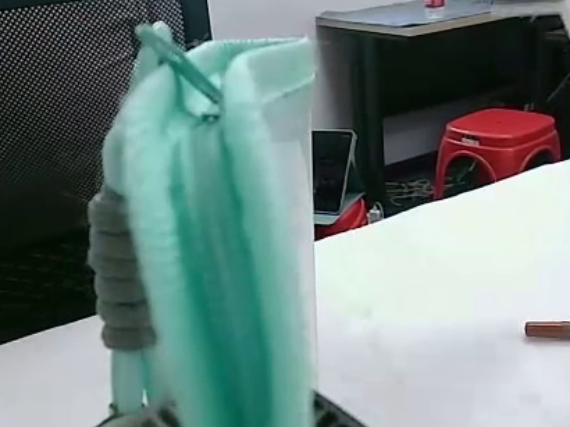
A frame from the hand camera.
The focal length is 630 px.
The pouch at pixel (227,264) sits 95 mm from the camera.
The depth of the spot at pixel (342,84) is 2597 mm.
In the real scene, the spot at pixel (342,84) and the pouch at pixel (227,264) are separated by 2569 mm, point to point.
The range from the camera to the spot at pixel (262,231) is 97 mm.
